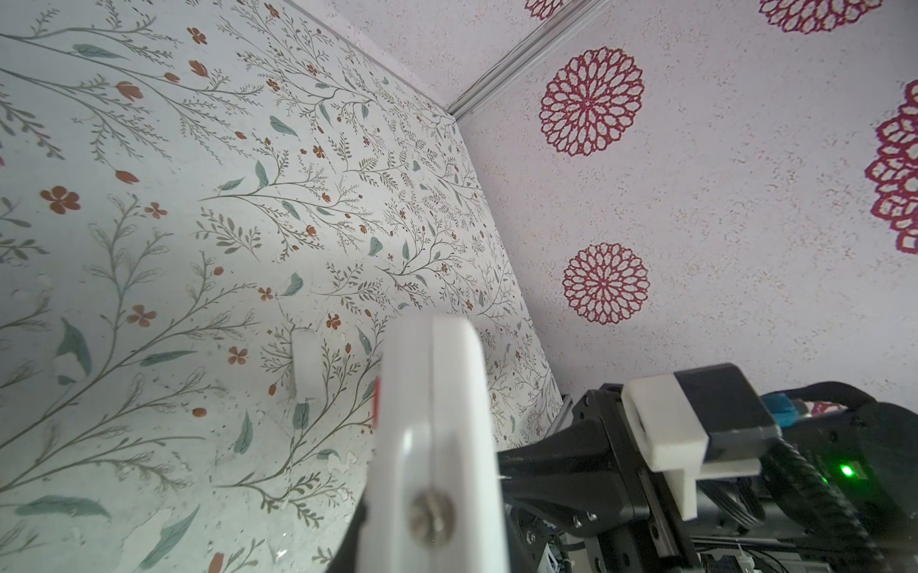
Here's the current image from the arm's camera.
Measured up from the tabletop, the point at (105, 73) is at 0 centimeters.
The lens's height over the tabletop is 26 centimeters.
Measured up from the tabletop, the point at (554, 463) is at 17 centimeters.
